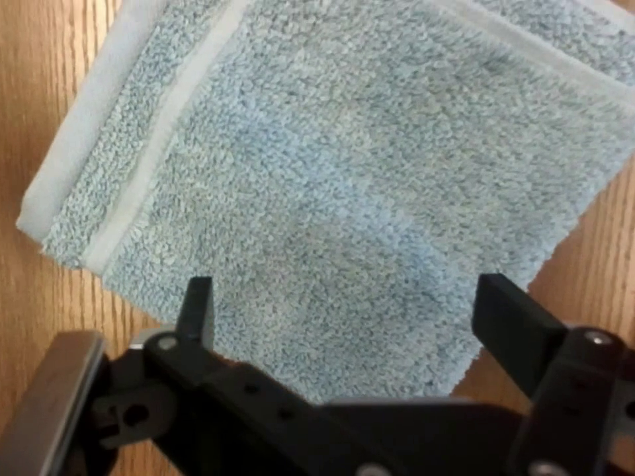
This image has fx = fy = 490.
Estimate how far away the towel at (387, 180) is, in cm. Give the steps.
Physical size ≈ 18.7 cm
Edges: (108, 36), (543, 261)
Size in the image = √((543 - 108)² + (261 - 36)²) = 490 px
Distance from the camera = focal length × physical size / size in the image = 490 × 18.7 / 490 = 18.7 cm
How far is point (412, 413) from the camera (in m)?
0.092
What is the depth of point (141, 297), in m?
0.198
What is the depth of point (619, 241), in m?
0.201
